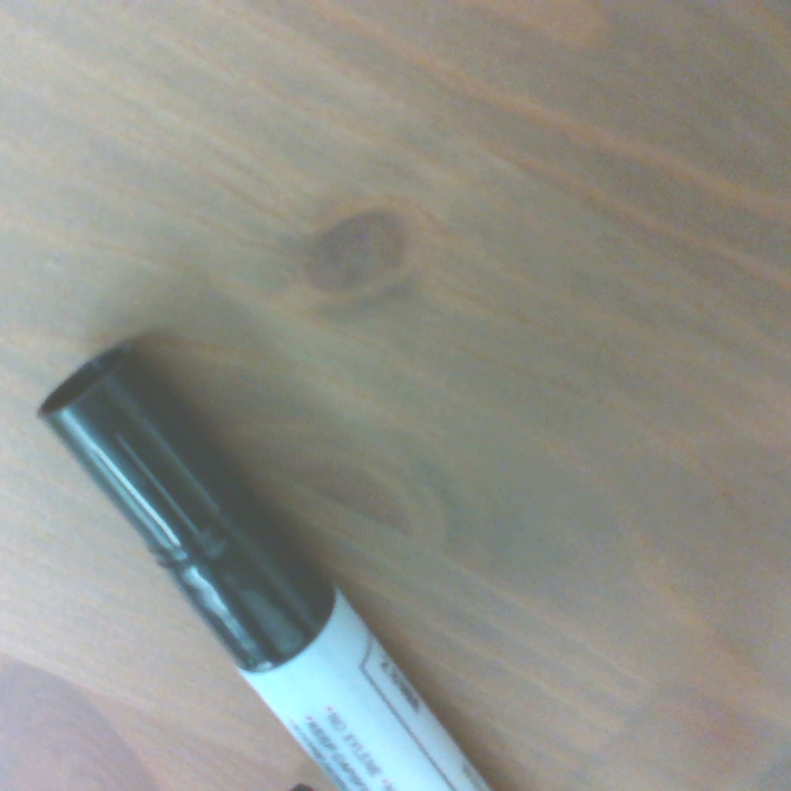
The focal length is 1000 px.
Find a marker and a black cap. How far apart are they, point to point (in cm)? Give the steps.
Marker: at (297, 641), depth ~ 11.5 cm
Black cap: at (135, 437), depth ~ 10.6 cm
Gap in the image plane ~ 2.9 cm
Depth gap = 11.5 - 10.6 = 0.9 cm
Distance = sqrt(gap in the image plane**2 + depth gap**2) = sqrt(2.9**2 + 0.9**2) = 3.0 cm
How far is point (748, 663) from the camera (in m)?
0.133
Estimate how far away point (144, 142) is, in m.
0.103
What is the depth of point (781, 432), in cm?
11.7
